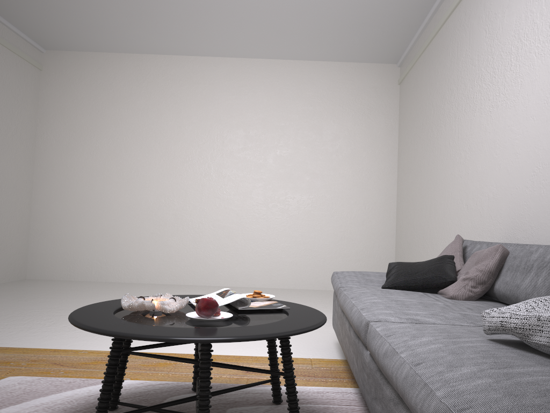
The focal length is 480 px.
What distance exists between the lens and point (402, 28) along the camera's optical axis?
5.60 metres

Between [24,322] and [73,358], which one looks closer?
[73,358]

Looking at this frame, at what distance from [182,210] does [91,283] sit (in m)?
1.54

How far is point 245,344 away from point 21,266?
4626 millimetres

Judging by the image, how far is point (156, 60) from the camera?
673cm

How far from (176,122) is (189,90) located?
492 millimetres

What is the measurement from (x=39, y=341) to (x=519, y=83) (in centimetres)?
356

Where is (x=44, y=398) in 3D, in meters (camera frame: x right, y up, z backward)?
(-1.06, -0.81, -2.02)

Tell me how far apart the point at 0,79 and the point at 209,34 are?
260 cm

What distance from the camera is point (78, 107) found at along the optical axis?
669 cm

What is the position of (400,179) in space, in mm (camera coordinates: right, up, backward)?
(1445, 376, -6463)

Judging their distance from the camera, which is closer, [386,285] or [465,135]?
[386,285]

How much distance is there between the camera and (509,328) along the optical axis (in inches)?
52.0

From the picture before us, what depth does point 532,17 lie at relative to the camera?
9.82ft

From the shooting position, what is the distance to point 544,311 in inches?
49.6

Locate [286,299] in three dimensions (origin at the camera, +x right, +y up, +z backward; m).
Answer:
(-0.09, -1.07, -5.47)

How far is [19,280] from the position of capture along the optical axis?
20.6ft

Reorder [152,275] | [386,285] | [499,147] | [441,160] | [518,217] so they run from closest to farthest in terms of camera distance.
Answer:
[386,285] < [518,217] < [499,147] < [441,160] < [152,275]

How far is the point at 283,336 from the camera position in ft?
4.84

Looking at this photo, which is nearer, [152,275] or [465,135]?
[465,135]

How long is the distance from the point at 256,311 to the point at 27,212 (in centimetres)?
577

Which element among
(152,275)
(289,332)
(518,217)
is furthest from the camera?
(152,275)

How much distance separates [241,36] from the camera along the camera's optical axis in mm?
5991
